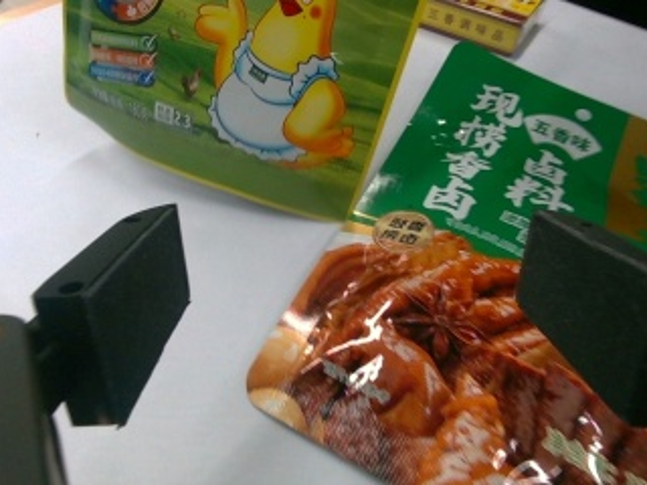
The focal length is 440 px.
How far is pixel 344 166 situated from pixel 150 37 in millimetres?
103

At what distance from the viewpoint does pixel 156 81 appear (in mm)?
199

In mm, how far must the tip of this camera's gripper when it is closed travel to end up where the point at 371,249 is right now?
78

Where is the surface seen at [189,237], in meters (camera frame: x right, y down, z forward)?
(-0.062, -0.002, 0.201)

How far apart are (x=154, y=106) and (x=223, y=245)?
0.241 feet

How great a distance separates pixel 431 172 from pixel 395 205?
2.8cm

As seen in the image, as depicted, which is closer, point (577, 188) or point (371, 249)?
point (371, 249)

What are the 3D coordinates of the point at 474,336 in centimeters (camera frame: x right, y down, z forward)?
(5.6, 3.5, 16.3)

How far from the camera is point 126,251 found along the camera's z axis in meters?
0.082

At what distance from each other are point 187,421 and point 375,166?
14.4 cm

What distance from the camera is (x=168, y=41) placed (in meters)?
0.192

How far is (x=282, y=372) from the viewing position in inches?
6.34

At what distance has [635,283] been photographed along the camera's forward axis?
7.5 centimetres

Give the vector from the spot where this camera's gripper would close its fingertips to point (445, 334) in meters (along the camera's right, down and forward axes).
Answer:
(0.036, 0.032, 0.052)

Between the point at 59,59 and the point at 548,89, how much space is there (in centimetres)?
30.3

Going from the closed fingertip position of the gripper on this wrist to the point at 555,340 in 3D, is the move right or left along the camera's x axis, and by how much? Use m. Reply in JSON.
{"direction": "right", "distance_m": 0.041}

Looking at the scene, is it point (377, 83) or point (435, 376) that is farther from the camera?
point (377, 83)

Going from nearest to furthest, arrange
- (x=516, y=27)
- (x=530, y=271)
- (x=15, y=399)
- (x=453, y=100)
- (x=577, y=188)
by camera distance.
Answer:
(x=15, y=399), (x=530, y=271), (x=577, y=188), (x=453, y=100), (x=516, y=27)

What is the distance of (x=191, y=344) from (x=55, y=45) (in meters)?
0.247

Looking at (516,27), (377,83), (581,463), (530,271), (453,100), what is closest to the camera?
(530,271)

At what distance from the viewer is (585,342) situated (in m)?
0.086

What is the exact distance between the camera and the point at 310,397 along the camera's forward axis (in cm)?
15.5

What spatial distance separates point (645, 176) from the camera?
22.0 centimetres

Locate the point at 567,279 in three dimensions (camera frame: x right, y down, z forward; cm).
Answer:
(5.0, 0.8, 9.0)

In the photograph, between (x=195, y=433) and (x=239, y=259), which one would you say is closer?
(x=195, y=433)

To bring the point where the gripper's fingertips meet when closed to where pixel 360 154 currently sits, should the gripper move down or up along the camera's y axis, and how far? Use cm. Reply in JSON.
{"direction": "up", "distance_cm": 4.1}

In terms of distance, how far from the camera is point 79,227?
20.4cm
